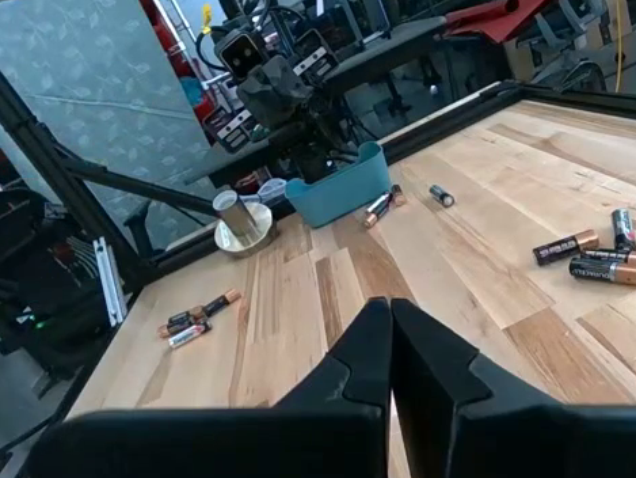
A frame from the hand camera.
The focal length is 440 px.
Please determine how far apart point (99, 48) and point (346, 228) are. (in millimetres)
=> About 1974 millimeters.
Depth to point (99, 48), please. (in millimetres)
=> About 2057 millimeters.
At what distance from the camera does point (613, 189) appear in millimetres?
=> About 382 millimeters.
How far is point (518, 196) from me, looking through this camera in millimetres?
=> About 453 millimeters.
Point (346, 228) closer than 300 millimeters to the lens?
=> No.
